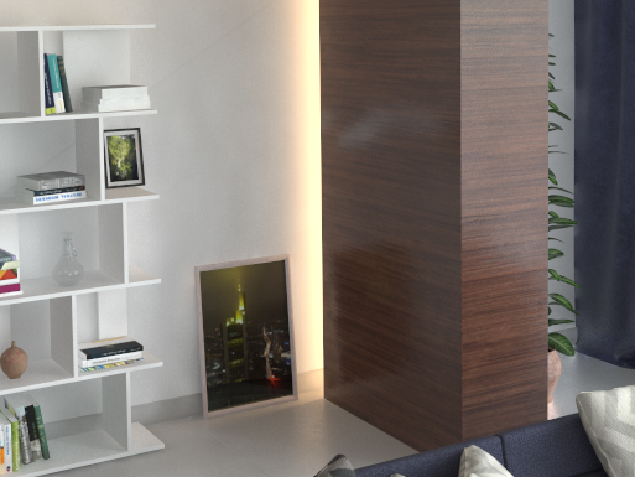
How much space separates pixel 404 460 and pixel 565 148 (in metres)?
3.25

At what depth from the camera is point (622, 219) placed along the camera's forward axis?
580 cm

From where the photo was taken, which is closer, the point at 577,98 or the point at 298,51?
the point at 298,51

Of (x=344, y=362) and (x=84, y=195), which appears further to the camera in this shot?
(x=344, y=362)

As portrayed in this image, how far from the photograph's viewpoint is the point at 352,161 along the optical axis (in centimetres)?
497

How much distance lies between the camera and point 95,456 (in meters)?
4.67

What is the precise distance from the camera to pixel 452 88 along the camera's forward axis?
430 centimetres

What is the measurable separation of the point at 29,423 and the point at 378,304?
1.57 metres

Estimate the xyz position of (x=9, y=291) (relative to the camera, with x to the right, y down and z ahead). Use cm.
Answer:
(-123, 21, 437)

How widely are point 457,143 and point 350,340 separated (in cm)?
126

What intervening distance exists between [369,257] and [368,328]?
330mm

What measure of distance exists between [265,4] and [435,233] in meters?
1.39

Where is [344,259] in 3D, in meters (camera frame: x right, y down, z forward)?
(0.12, 0.09, 5.13)

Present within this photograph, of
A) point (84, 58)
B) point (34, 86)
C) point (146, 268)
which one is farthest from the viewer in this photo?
point (146, 268)

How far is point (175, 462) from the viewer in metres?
4.69

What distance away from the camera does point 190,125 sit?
16.2ft

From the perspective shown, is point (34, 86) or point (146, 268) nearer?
point (34, 86)

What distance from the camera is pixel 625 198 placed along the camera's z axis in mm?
5765

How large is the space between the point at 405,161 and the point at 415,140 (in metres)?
0.12

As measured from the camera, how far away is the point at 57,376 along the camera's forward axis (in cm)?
455

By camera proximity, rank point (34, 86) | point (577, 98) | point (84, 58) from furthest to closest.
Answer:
point (577, 98)
point (84, 58)
point (34, 86)

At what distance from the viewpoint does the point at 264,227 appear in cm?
524

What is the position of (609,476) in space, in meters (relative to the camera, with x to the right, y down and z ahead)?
(0.85, 0.69, 3.39)
